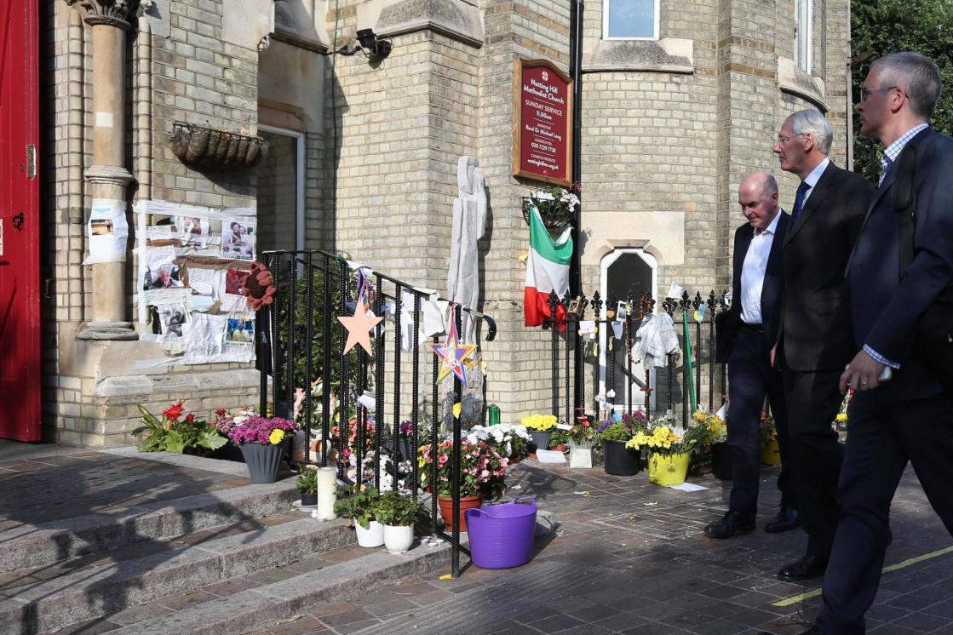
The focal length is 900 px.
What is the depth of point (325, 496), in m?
5.422
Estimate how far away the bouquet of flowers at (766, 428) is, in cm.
844.5
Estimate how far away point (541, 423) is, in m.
9.219
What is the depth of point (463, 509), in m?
5.855
